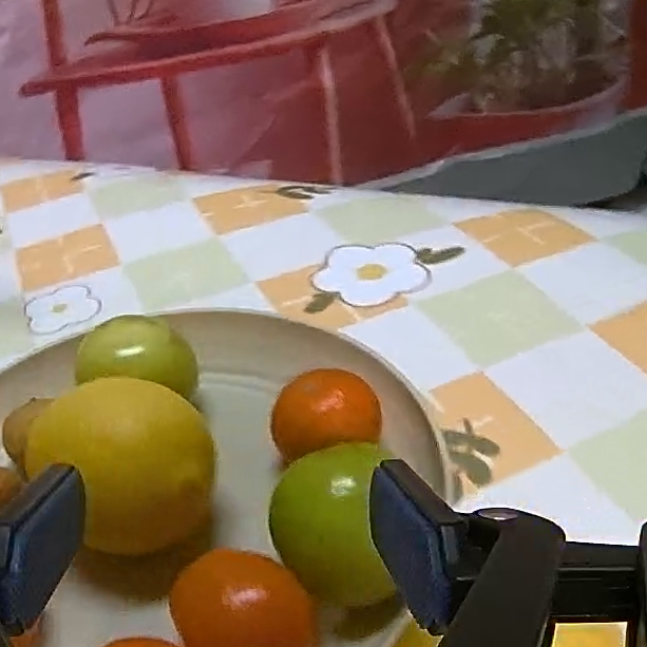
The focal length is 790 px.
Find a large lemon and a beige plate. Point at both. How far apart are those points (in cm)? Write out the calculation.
Large lemon: pixel (137, 442), depth ≈ 23.0 cm
Beige plate: pixel (249, 353), depth ≈ 31.7 cm
Offset in the image plane ≈ 4.1 cm
Depth offset = 31.7 - 23.0 = 8.7 cm
Straight-line distance = √(offset in the image plane² + depth offset²) = √(4.1² + 8.7²) = 9.6 cm
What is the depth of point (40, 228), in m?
0.48
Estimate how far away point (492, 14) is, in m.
0.97
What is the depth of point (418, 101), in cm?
101.1
